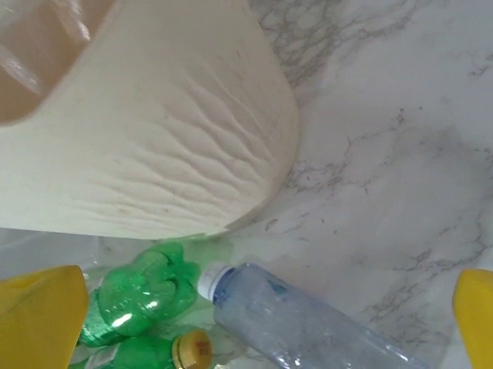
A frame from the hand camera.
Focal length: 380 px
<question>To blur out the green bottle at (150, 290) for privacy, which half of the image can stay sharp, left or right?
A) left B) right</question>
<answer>B</answer>
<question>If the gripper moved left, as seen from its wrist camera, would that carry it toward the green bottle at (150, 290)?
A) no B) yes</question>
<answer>B</answer>
